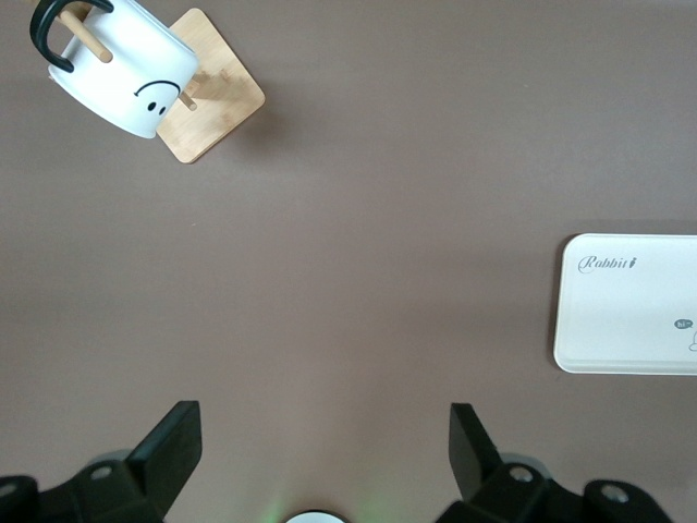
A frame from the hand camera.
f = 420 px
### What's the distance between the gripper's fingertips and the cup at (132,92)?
I estimate 33.2 centimetres.

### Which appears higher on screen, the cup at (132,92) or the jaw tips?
The cup at (132,92) is higher in the camera image.

